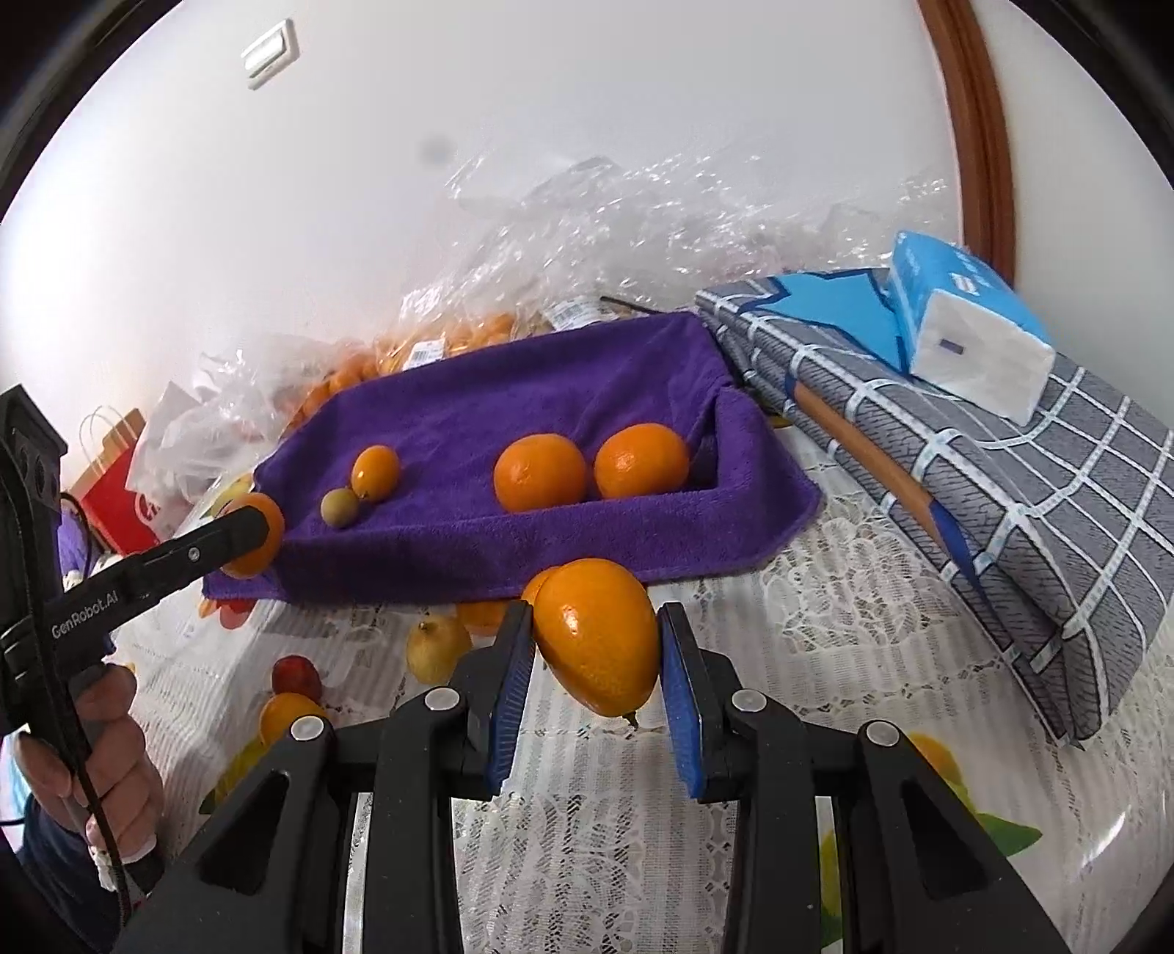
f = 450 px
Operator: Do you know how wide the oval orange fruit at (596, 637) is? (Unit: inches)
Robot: ~1.1 in.
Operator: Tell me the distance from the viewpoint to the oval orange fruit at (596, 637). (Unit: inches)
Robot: ~3.9 in.
